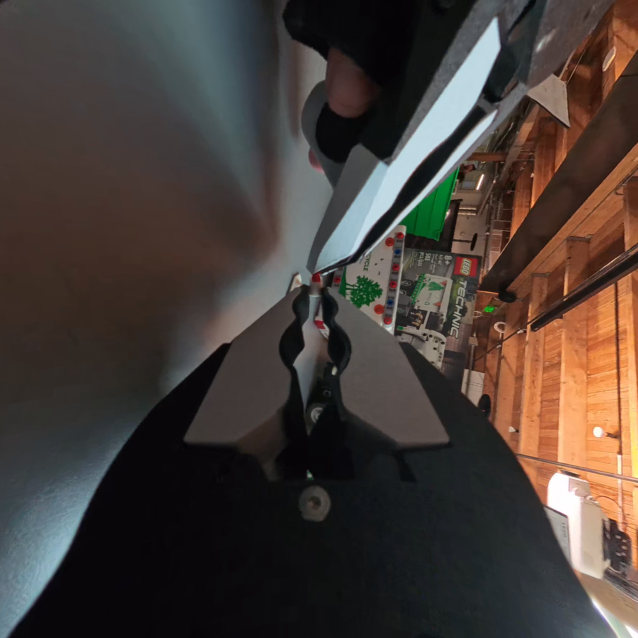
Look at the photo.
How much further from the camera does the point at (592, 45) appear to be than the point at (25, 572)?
184.2in

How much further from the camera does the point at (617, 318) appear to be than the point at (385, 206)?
137.5in

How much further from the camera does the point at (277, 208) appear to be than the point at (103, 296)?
2.8in

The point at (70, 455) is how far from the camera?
2.7in

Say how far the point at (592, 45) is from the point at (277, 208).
324.2in

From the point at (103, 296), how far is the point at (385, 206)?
4.0in

